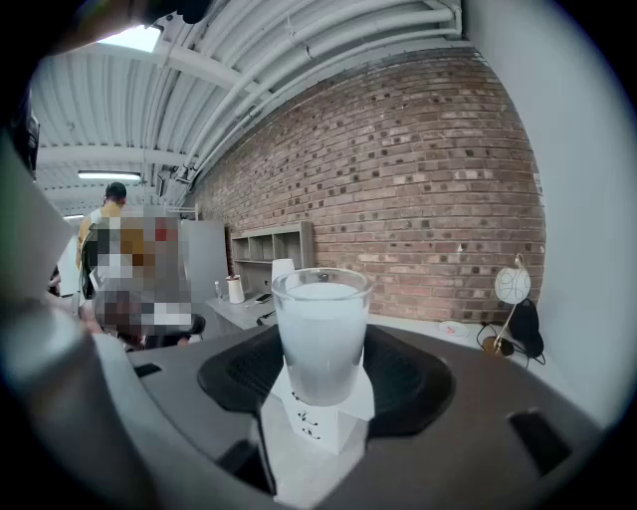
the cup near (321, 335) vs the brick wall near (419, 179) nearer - the cup
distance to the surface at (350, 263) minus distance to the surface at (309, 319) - 0.843 metres
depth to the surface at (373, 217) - 0.804 metres
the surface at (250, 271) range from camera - 1.453 metres
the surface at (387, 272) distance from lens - 0.792 metres
